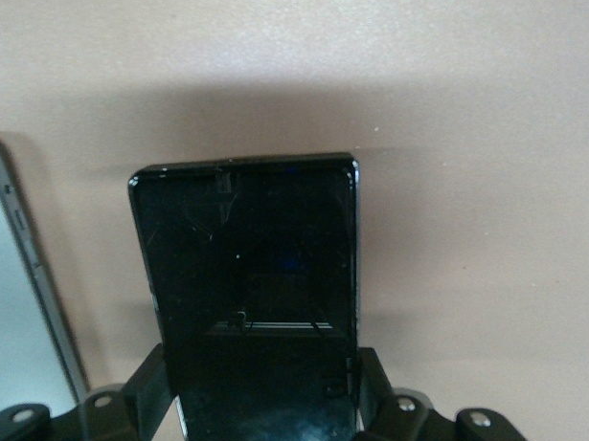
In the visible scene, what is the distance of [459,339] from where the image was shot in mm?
164

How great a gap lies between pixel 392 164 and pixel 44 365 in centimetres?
17.4

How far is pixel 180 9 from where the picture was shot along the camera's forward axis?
121 millimetres

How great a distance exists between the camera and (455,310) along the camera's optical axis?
158 millimetres

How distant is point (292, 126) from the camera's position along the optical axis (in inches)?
5.25

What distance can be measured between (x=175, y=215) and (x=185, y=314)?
0.118 ft

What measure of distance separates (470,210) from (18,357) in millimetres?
202

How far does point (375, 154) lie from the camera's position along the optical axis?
13.6cm

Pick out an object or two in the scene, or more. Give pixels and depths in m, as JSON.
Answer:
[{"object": "phone", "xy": [248, 280], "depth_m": 0.122}]

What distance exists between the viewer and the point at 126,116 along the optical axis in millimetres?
133

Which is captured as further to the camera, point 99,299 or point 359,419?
point 99,299

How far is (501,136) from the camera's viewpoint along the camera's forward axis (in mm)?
133

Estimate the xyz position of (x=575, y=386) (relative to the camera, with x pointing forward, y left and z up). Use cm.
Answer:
(17.2, -13.2, -7.8)

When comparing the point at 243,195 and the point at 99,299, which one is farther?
the point at 99,299

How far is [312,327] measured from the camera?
127 millimetres

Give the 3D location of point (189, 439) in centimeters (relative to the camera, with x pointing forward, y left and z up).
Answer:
(14.6, 4.2, -8.8)

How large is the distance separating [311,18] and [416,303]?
0.386ft

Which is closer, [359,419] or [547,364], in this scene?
[359,419]
